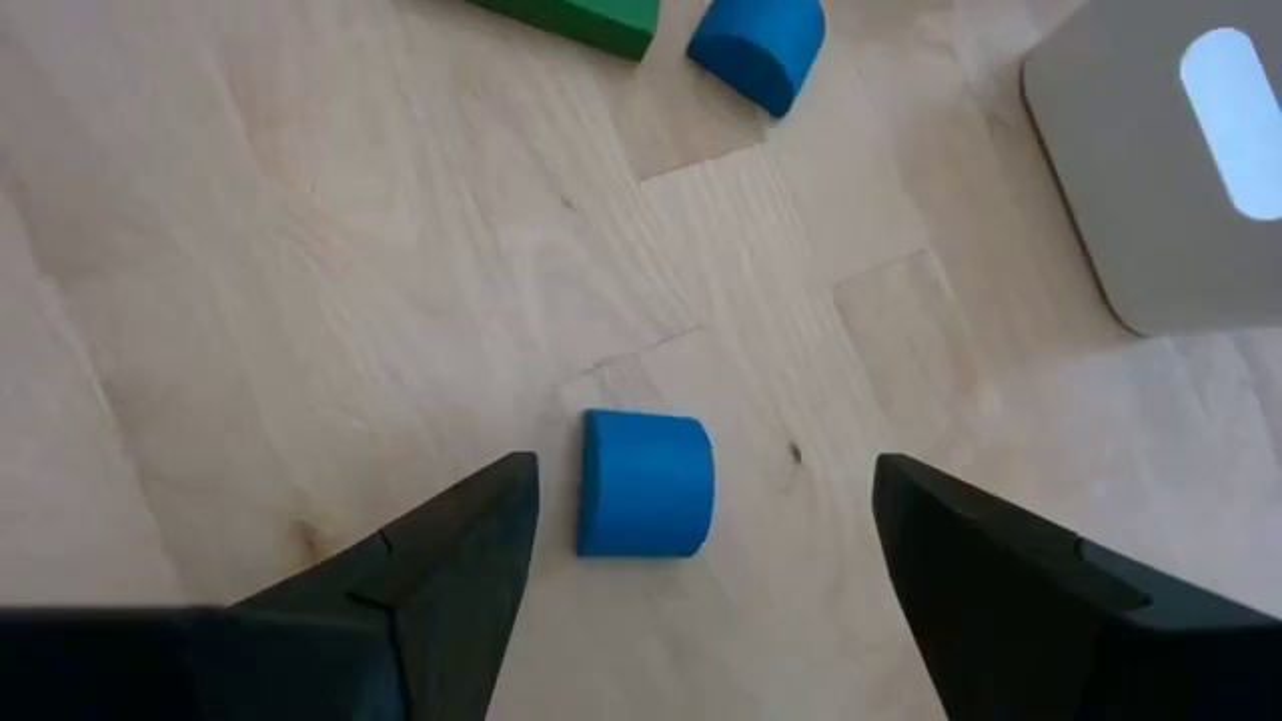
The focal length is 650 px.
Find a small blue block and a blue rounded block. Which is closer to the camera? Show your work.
Small blue block: pixel (646, 483), depth ≈ 15.3 cm
Blue rounded block: pixel (756, 47), depth ≈ 18.6 cm
Compare the depths: 15.3 < 18.6
Closer to the camera: small blue block
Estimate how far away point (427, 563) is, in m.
0.067
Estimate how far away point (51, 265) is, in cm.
14.0
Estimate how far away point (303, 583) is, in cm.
6.3
